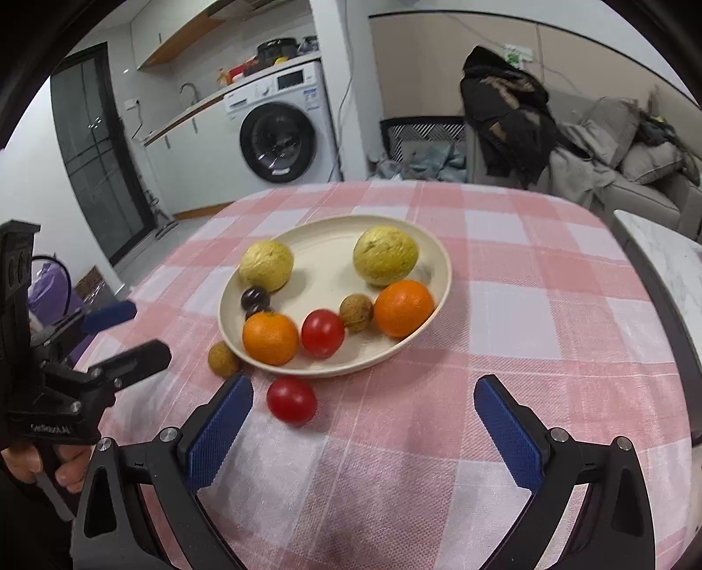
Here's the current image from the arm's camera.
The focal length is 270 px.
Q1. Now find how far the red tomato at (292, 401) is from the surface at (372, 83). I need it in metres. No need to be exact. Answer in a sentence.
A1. The distance of the surface at (372, 83) from the red tomato at (292, 401) is about 1.68 m.

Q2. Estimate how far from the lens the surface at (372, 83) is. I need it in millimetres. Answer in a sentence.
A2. From where the picture was taken, the surface at (372, 83) is about 1170 mm away.

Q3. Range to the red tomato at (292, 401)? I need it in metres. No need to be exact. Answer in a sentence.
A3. The distance from the camera to the red tomato at (292, 401) is 0.14 m.

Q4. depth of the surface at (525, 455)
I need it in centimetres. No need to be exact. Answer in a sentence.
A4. The surface at (525, 455) has a depth from the camera of 6 cm.

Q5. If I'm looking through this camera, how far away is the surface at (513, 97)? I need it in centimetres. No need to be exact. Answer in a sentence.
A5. The distance between the lens and the surface at (513, 97) is 64 cm.

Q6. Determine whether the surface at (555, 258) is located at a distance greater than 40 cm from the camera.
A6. Nope

